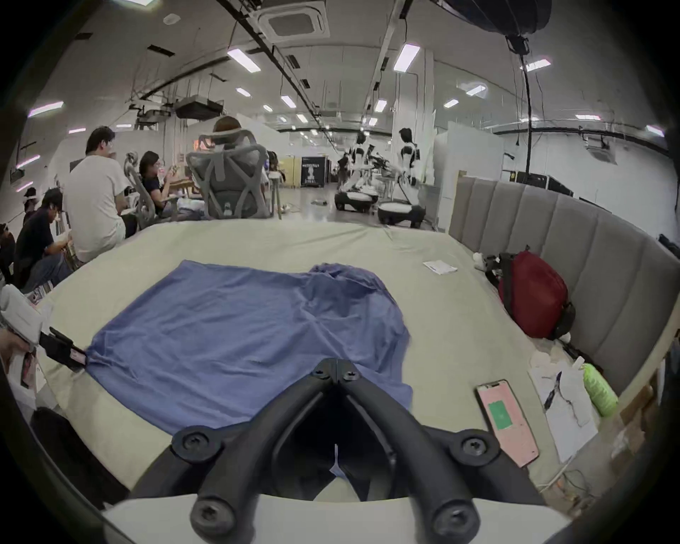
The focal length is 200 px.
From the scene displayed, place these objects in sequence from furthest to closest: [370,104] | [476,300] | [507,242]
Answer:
1. [370,104]
2. [507,242]
3. [476,300]

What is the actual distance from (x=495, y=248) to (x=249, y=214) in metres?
1.440

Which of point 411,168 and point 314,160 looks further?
point 314,160

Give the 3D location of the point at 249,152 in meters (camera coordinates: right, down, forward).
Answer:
(-0.516, -0.680, 0.941)

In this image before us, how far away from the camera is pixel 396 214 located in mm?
2766

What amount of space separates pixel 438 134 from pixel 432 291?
3.671 meters

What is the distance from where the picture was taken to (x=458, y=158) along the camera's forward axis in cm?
231.3

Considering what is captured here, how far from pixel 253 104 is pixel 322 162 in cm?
344.3

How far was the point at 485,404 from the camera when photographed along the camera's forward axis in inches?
8.20

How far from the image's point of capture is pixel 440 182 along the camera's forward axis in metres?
2.691

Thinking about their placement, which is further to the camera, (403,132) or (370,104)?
(370,104)

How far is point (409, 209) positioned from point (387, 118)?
5.307m

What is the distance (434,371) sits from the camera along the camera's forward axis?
28.0 centimetres

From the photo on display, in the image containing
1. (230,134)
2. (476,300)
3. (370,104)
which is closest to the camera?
(476,300)

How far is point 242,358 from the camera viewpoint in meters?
0.277

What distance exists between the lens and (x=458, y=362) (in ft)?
0.963

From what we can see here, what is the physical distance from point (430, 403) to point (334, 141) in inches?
304.11

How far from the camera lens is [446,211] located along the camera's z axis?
2736 mm

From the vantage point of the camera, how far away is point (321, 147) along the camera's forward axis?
6.229m

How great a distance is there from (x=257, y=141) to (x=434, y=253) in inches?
44.69

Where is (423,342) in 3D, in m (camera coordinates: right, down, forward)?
(0.153, 0.129, 0.339)

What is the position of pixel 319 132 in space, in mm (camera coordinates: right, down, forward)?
(-739, -4983, 6058)

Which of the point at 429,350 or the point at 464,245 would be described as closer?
the point at 429,350
